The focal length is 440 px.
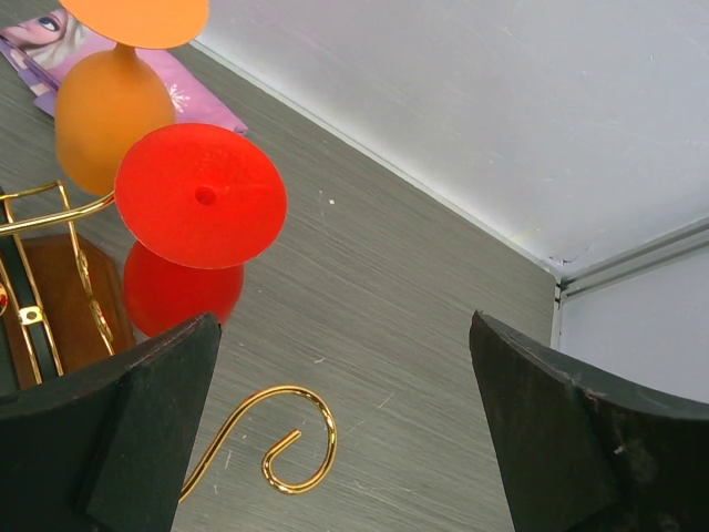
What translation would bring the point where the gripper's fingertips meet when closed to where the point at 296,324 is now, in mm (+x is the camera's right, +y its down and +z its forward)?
(-57, 42, 341)

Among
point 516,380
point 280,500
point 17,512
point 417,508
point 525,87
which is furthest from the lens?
point 525,87

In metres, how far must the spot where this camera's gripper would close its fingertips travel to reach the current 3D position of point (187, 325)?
0.050

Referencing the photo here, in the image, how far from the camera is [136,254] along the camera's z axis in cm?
24.7

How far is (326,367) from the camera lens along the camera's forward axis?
487 mm

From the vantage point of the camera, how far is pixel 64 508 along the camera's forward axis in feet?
0.238

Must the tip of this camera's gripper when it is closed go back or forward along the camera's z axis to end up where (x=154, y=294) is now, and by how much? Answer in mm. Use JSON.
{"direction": "forward", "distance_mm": 106}

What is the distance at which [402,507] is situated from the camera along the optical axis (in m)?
0.466

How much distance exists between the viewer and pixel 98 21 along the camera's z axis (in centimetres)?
20.0

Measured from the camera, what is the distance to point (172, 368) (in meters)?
0.112

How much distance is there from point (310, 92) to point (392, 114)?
0.120 metres

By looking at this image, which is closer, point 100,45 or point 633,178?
point 100,45

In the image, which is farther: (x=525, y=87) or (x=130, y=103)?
(x=525, y=87)

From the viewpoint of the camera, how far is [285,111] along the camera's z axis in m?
0.599

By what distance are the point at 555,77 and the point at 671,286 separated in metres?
0.334

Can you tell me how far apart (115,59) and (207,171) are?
0.431ft

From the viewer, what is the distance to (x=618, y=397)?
76mm

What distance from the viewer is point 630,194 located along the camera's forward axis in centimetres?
57.9

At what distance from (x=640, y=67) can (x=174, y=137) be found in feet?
1.592

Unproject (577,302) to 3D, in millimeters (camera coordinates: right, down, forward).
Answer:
(383, 52, 723)

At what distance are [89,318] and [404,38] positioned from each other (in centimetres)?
45.1

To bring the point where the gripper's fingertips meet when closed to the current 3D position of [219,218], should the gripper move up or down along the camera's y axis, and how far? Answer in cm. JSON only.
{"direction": "up", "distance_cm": 4.1}

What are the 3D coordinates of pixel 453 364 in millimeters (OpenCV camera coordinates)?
(136, 120, 563)

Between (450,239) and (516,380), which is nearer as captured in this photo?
(516,380)

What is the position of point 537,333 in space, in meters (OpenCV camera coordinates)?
(0.297, 0.097, 0.680)

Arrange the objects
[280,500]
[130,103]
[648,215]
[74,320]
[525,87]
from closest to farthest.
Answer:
1. [130,103]
2. [74,320]
3. [280,500]
4. [525,87]
5. [648,215]

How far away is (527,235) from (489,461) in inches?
14.09
